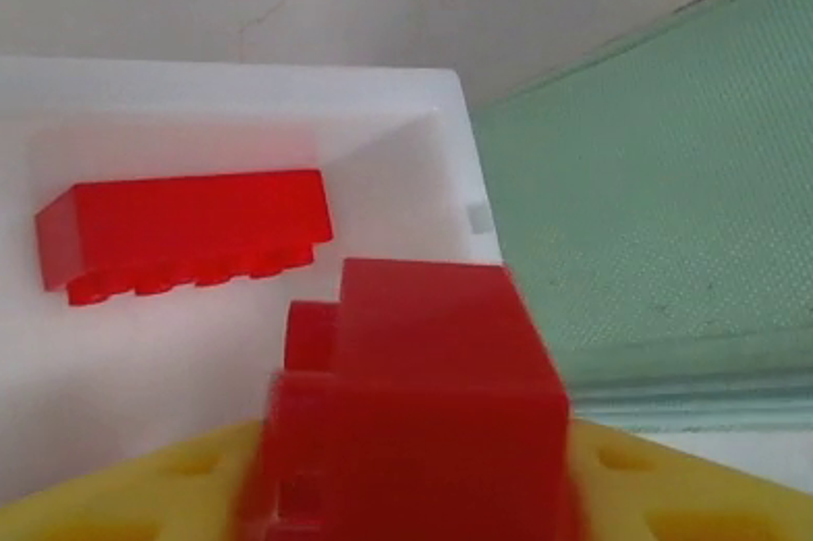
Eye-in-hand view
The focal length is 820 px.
Input: Relative to the long red brick at (185,233), is the camera's pointing error a rightward one?
Output: yes
Input: Is it false or true that the long red brick at (185,233) lies on the side of the red chunky plastic brick at (403,461) opposite the right?
Output: true
Input: Sorting items by how far they are from the camera, farthest first, does the red chunky plastic brick at (403,461) come after the long red brick at (185,233)?
Output: yes
